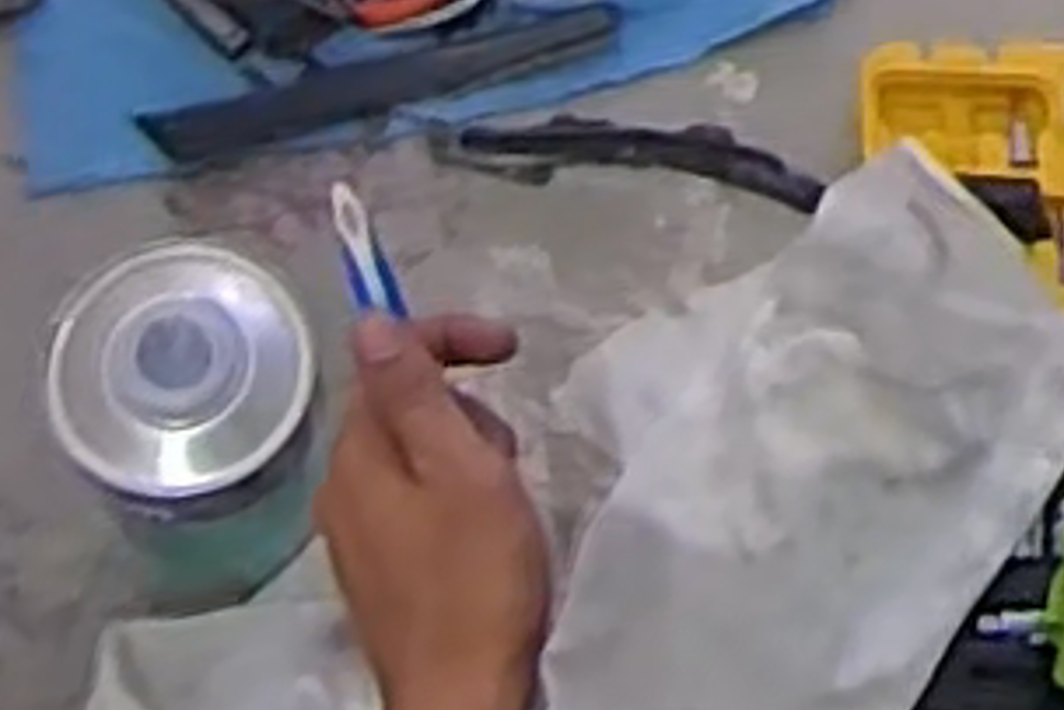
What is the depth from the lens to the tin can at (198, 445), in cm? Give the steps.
Opposite edges: (182, 239), (182, 609)
Actual size across the line of sight ≈ 14.6 cm
Apparent size = 609 - 239 = 370 px
Focal length ≈ 2190 px
Distance = focal length × actual size / apparent size = 2190 × 14.6 / 370 = 86.4 cm
